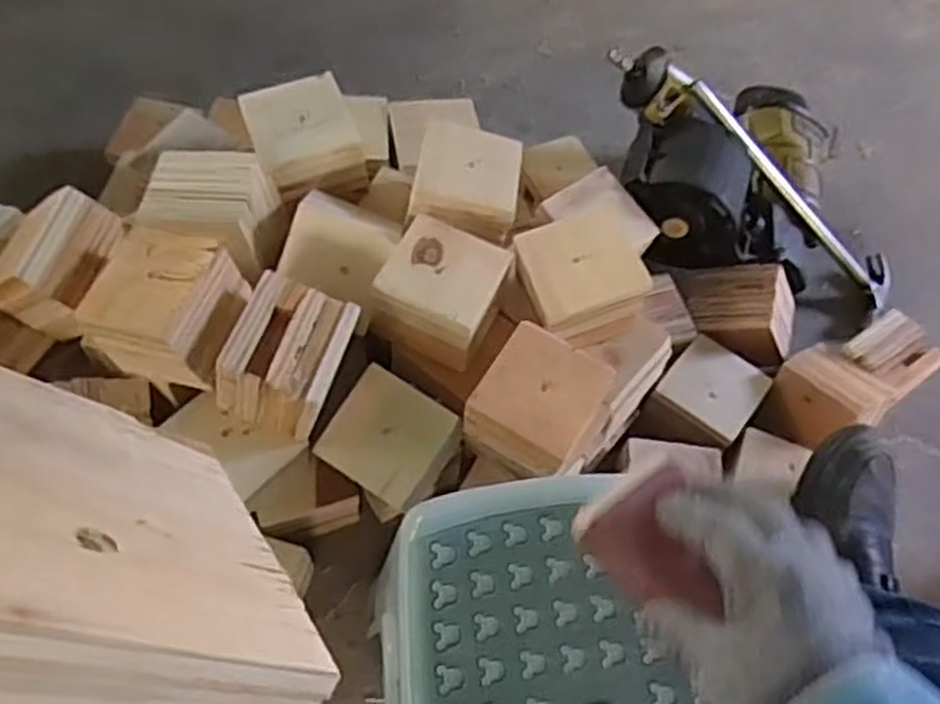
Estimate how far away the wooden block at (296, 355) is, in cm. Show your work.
Opposite edges: (308, 287), (248, 433)
Actual span ≈ 12.9 cm
Span in the image = √((308 − 248)² + (433 − 287)²) = 158 px
Focal length ≈ 810 px
Depth = focal length × actual span / span in the image = 810 × 12.9 / 158 = 66.1 cm
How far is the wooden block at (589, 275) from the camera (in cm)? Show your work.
Opposite edges: (562, 218), (605, 337)
Actual span ≈ 11.2 cm
Span in the image = √((605 − 562)² + (337 − 218)²) = 127 px
Depth = focal length × actual span / span in the image = 810 × 11.2 / 127 = 71.4 cm
